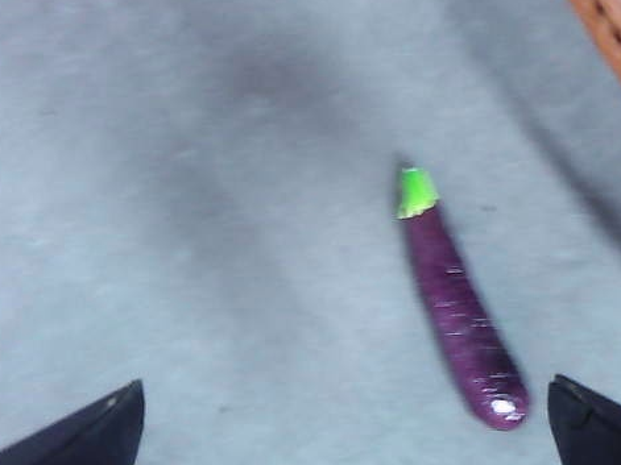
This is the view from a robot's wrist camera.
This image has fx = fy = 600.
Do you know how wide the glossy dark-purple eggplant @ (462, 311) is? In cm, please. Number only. 3.2
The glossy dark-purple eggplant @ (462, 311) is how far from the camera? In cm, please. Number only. 36.6
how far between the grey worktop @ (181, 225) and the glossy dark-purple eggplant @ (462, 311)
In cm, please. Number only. 19.7
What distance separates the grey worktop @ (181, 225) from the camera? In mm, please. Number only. 409
